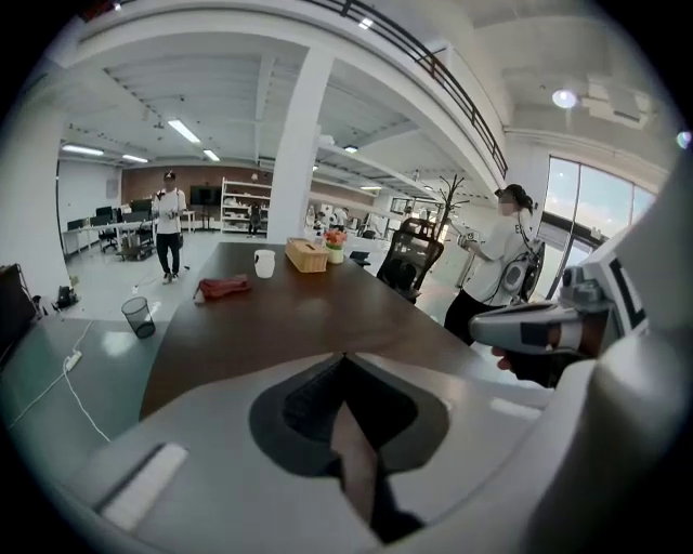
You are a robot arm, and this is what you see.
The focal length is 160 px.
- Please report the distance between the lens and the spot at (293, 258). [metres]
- ~0.757 metres.
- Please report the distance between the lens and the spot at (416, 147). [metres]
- ~2.345 metres.
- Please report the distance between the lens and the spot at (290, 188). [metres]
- ~1.028 metres.
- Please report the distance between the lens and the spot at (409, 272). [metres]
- ~1.302 metres.
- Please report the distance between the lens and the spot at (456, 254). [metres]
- ~4.256 metres.
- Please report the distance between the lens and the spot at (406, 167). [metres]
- ~3.453 metres.
